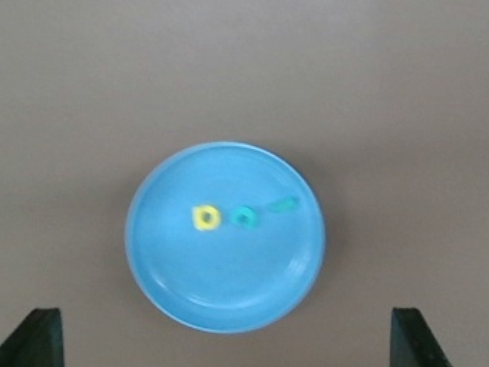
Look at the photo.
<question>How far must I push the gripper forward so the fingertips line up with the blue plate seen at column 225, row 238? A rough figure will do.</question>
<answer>Around 406 mm</answer>
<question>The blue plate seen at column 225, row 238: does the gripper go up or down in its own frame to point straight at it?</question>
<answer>Down</answer>
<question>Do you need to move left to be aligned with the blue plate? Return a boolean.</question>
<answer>True</answer>
